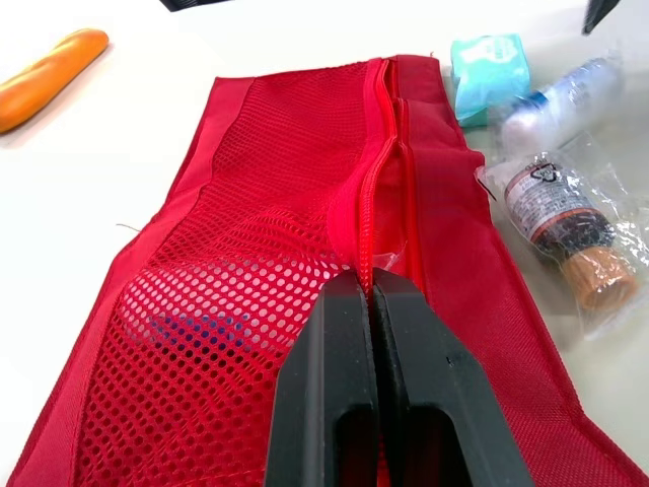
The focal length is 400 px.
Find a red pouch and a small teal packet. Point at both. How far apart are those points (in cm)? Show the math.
Red pouch: at (318, 172), depth ≈ 19.4 cm
Small teal packet: at (490, 63), depth ≈ 24.1 cm
Offset in the image plane ≈ 12.9 cm
Depth offset = 24.1 - 19.4 = 4.7 cm
Straight-line distance = sqrt(offset in the image plane^2 + depth offset^2) = sqrt(12.9^2 + 4.7^2) = 13.7 cm
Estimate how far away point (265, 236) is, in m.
0.149
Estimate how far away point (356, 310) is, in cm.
7.2
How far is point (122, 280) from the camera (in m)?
0.179
